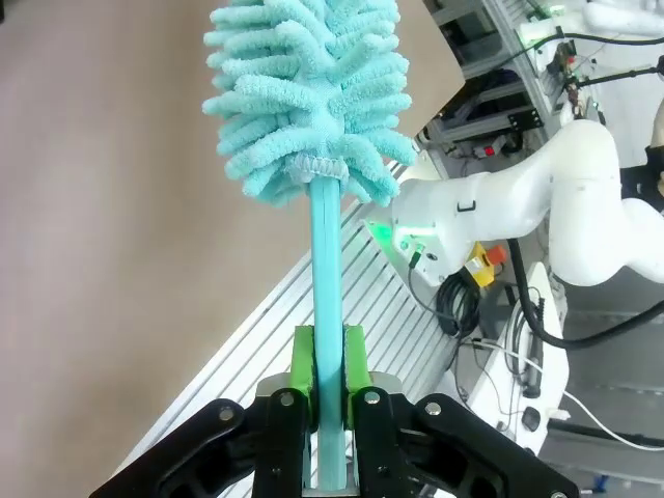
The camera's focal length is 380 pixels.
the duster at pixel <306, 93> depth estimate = 10.6 cm
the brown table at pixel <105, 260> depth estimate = 28.1 cm
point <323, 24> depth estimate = 11.0 cm
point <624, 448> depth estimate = 159.1 cm
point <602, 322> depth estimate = 233.0 cm
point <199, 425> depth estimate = 9.2 cm
